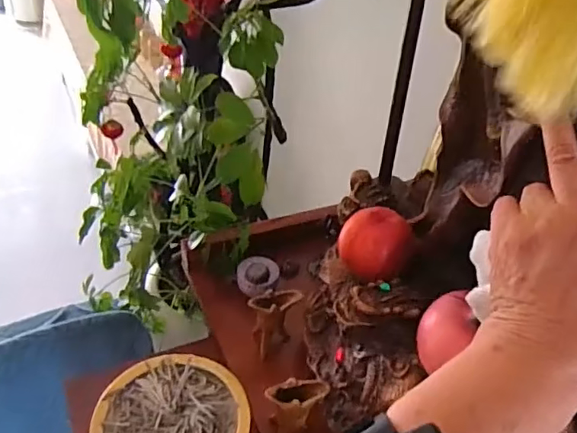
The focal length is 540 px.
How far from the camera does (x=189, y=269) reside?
0.752 meters

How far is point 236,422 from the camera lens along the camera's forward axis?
0.511 meters

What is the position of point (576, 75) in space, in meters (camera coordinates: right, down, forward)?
(0.157, -0.077, 0.296)

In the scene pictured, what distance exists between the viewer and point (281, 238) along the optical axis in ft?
2.556

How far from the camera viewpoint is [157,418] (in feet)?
1.621

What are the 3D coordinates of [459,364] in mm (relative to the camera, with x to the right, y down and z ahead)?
(91, 78, 287)

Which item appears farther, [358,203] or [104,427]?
[358,203]

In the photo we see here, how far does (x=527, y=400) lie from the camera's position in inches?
10.61

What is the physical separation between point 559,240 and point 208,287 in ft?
1.691

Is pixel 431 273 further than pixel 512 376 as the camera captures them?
Yes

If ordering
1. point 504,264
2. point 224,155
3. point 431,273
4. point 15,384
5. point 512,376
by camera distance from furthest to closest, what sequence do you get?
1. point 15,384
2. point 224,155
3. point 431,273
4. point 504,264
5. point 512,376

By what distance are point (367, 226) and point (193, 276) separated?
315mm

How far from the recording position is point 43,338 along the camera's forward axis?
76.1cm

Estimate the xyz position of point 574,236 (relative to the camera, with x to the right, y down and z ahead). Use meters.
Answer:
(0.153, 0.011, 0.291)

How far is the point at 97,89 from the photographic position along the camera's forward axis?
1.025 m

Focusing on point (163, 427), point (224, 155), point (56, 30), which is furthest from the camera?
point (56, 30)

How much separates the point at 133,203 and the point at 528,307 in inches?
32.76

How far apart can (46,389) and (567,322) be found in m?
0.784

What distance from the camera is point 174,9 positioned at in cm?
69.9

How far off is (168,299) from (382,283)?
2.562ft

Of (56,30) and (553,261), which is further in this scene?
(56,30)

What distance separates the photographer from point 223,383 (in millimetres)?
544

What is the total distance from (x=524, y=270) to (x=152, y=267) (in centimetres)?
113.2
